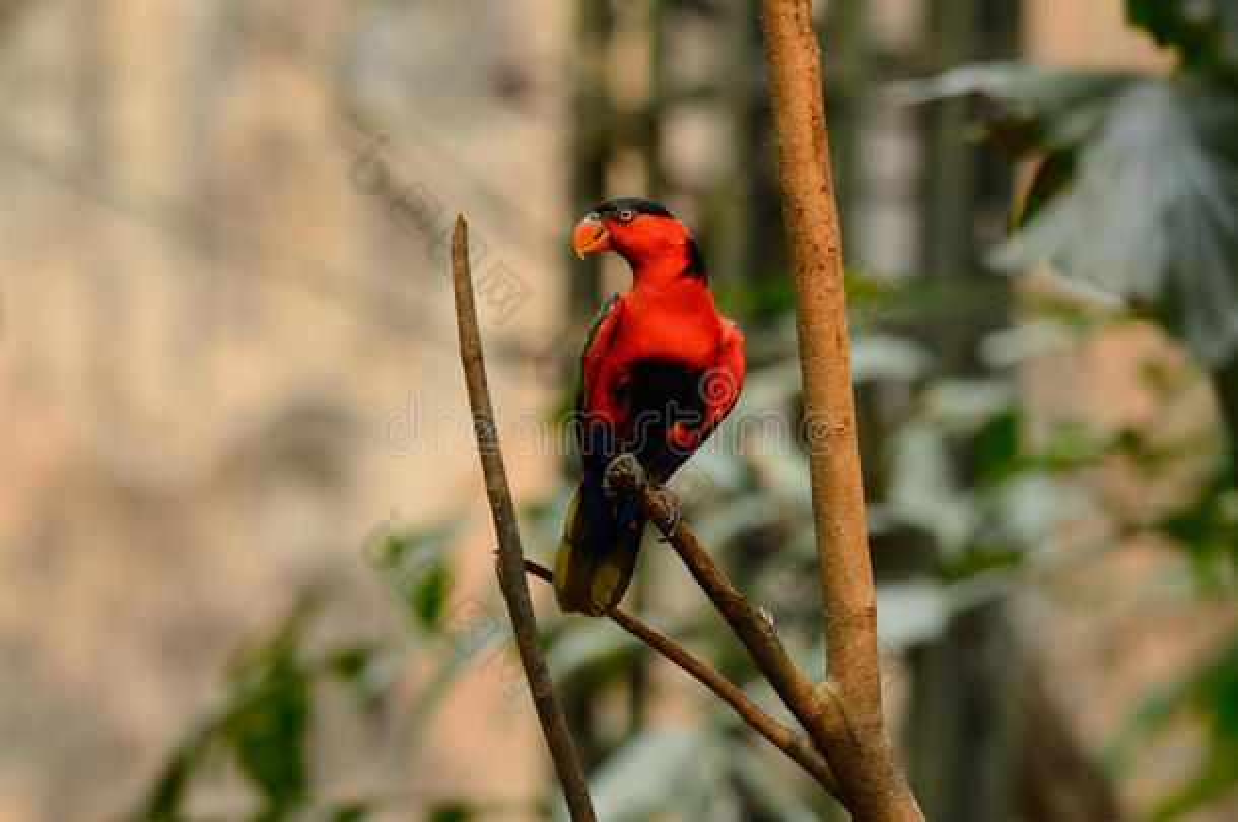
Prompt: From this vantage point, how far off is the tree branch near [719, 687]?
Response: The depth is 47.5 inches.

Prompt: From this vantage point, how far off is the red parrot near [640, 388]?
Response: The depth is 52.1 inches.

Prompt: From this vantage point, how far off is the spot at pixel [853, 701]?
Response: The depth is 47.3 inches.

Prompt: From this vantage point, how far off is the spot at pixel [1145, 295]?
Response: The depth is 76.9 inches.

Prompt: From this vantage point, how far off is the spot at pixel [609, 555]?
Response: The depth is 50.9 inches.

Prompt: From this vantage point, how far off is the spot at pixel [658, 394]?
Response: The depth is 52.1 inches.

